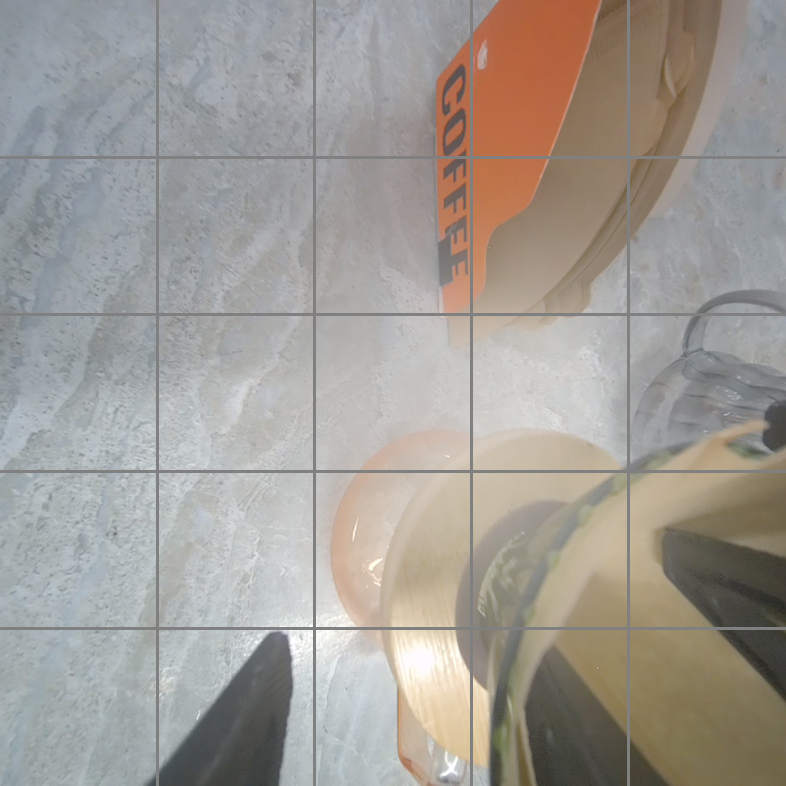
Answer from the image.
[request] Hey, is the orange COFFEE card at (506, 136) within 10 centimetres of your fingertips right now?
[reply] No
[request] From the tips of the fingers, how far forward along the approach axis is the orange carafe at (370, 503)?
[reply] About 11.4 centimetres
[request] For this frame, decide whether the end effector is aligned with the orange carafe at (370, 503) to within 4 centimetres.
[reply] No
